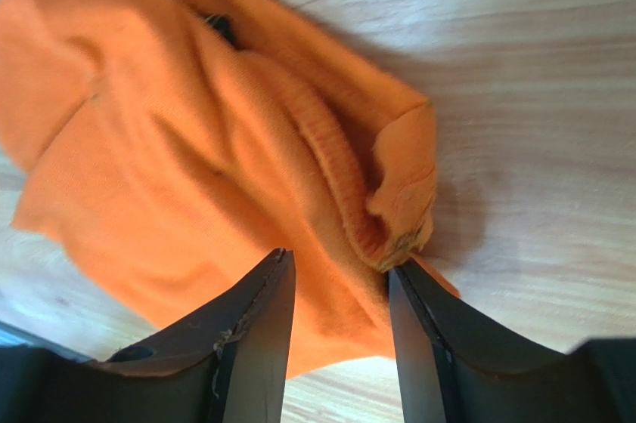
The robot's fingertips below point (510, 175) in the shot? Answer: Yes.
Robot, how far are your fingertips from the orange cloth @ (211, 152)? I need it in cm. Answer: The distance from the fingertips to the orange cloth @ (211, 152) is 5.3 centimeters.
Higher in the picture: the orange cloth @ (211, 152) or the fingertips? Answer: The orange cloth @ (211, 152) is higher in the picture.
